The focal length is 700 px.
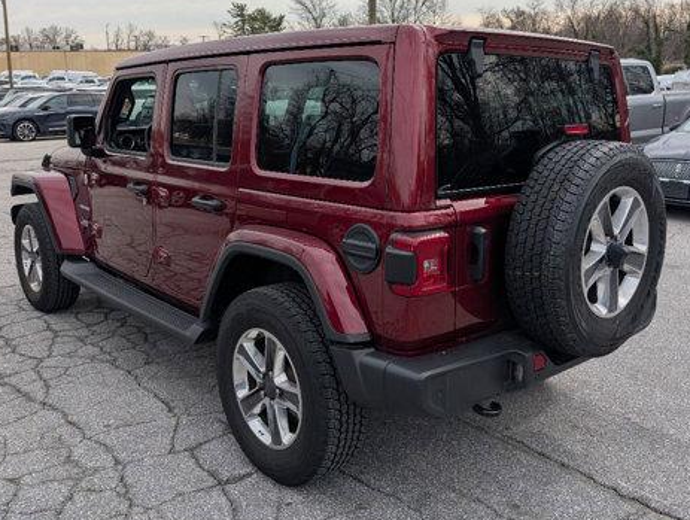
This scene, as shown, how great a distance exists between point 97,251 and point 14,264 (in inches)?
101

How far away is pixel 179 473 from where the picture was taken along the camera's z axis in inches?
123

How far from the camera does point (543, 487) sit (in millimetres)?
3022

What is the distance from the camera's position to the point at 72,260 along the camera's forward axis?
15.8ft

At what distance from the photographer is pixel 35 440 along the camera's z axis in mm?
3391

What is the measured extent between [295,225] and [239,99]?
2.42 feet

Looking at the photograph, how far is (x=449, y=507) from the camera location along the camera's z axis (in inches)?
114

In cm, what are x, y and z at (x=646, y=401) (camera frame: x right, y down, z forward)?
(161, 75, 382)

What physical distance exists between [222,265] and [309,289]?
1.94 ft

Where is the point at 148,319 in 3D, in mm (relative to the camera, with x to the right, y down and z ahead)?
(-1041, 314, 3721)

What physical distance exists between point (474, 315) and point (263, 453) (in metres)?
1.09

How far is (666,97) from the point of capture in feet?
43.7

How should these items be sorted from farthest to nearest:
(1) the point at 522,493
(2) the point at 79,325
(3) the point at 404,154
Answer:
(2) the point at 79,325 > (1) the point at 522,493 > (3) the point at 404,154

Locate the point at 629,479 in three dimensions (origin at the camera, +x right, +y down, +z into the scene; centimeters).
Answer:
(122, 94, 308)

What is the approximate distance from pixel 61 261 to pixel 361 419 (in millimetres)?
2958

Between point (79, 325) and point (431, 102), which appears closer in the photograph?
point (431, 102)

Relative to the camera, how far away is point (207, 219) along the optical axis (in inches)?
134

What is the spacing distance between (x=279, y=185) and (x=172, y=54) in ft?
4.28

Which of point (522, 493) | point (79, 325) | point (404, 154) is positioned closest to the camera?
point (404, 154)

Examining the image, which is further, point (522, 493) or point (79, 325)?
point (79, 325)

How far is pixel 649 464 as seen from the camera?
126 inches

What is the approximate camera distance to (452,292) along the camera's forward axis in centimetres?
265
